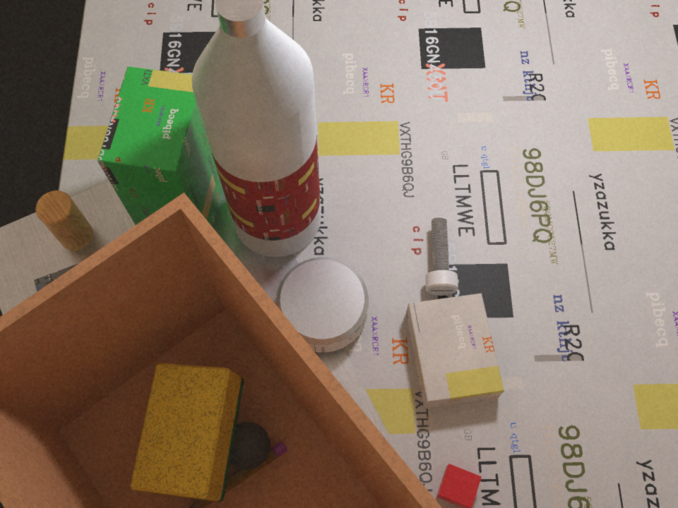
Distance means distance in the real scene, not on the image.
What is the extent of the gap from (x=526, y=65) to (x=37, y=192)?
1.25m

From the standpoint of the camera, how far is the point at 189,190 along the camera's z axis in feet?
2.14

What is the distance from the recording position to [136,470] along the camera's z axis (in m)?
0.60

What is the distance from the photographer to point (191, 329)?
703mm

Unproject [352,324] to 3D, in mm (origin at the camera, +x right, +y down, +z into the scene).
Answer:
(12, 64, 680)

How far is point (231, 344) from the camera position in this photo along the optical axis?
2.317 ft

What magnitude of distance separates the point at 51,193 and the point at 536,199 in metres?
0.47

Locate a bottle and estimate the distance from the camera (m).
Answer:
(261,128), 0.530 m

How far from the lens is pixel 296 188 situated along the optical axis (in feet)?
2.06

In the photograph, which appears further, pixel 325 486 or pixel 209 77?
pixel 325 486

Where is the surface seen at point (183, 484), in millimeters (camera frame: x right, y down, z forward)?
(-121, 179, 588)

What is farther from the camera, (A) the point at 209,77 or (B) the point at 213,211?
(B) the point at 213,211

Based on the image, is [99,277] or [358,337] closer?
[99,277]

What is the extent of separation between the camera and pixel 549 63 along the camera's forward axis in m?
0.83

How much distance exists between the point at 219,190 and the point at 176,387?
0.743 feet

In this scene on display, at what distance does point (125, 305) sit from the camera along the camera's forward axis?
22.66 inches

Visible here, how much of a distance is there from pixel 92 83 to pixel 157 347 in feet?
1.07

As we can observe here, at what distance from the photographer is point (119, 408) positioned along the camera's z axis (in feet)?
2.24

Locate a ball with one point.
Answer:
[250, 446]
